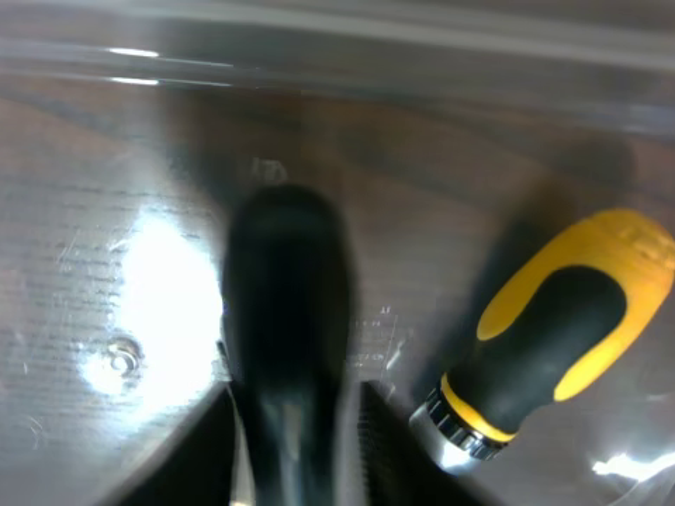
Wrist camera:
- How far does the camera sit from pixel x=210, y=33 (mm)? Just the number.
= 103
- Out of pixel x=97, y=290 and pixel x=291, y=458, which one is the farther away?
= pixel x=97, y=290
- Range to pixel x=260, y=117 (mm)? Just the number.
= 112
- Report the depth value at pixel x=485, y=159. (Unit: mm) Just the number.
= 127
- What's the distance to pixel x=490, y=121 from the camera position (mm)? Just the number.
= 123
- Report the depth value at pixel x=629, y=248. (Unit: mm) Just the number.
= 115
